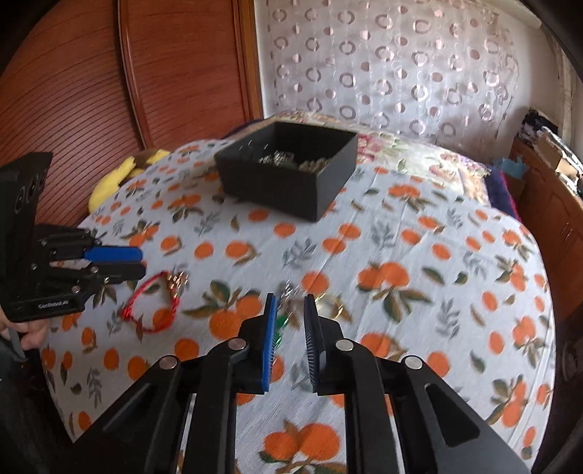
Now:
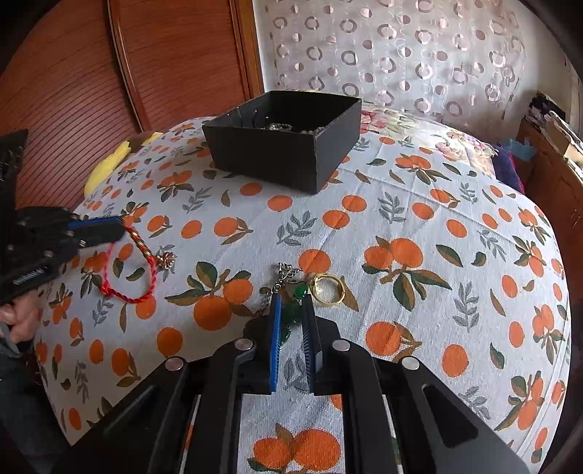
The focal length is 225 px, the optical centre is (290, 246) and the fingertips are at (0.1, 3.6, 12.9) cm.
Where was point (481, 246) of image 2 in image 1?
[463, 266]
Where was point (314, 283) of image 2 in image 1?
[315, 301]
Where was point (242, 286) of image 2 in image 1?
[252, 303]
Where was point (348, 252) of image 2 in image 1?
[345, 274]
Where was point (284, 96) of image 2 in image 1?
[288, 129]
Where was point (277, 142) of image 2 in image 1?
[283, 176]
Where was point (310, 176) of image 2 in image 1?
[311, 208]
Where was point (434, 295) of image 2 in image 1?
[419, 310]
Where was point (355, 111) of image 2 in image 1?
[352, 146]
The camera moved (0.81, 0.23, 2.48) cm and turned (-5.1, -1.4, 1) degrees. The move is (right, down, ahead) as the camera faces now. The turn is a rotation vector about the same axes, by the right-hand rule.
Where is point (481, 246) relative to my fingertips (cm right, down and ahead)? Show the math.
In image 1: (463, 266)
Lens distortion: too large to triangulate
Depth by eye ≈ 14.0 cm
Right of the camera ≈ 16.3 cm
Down from the camera ≈ 0.0 cm
Offset = (right, down, depth) - fingertips = (16.3, 0.0, 14.0) - (0.1, 3.6, 12.9) = (16.2, -3.6, 1.1) cm
Between the fingers? no
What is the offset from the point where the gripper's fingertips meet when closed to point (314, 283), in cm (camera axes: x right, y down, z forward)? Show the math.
In image 1: (315, 301)
Lens distortion: small
Corrected for the turn = (315, 301) rotated by (5.1, 1.4, -1) degrees = (321, 280)
Parallax in x = 321 - 314 = 7 px, too small to triangulate
Depth by eye ≈ 14.0 cm
Right of the camera = (x - centre x) * depth / focal length = (314 - 290) * 14.0 / 225 = 1.5 cm
Down from the camera = (y - centre y) * depth / focal length = (283 - 246) * 14.0 / 225 = 2.3 cm
Offset = (right, down, depth) - fingertips = (1.5, 2.3, 14.0) - (0.1, 3.6, 12.9) = (1.4, -1.3, 1.1) cm
Between the fingers? maybe
